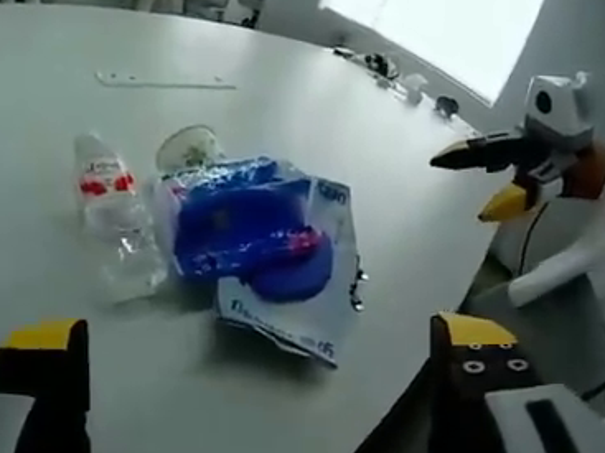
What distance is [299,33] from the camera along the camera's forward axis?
9.296ft

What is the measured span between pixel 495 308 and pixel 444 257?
138mm

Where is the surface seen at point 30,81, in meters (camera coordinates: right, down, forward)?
(-0.403, -0.202, 0.366)

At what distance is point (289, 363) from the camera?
0.27 m

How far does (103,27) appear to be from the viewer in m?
0.65

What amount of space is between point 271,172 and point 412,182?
0.43 m

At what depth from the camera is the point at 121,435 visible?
167 millimetres

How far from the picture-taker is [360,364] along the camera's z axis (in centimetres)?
29.5

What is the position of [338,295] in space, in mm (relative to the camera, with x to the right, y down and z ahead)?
(33, 63, 309)

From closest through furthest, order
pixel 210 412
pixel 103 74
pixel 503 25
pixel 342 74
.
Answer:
pixel 210 412 < pixel 103 74 < pixel 342 74 < pixel 503 25

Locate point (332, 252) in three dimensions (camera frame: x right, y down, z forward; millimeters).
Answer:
(29, 26, 341)

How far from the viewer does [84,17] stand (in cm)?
65.9

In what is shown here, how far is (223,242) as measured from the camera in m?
0.28

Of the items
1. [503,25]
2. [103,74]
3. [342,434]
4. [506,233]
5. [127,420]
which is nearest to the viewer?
[127,420]

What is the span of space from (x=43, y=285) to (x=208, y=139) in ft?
0.72

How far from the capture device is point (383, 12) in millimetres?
2362

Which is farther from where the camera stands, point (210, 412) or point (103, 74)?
point (103, 74)

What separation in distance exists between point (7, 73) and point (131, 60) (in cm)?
26.1

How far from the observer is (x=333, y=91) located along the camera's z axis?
0.96 m

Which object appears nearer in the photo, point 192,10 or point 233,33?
point 233,33

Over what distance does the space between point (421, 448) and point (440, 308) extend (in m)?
0.20

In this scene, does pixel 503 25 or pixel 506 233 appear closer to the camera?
pixel 503 25

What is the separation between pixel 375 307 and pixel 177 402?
0.23 metres
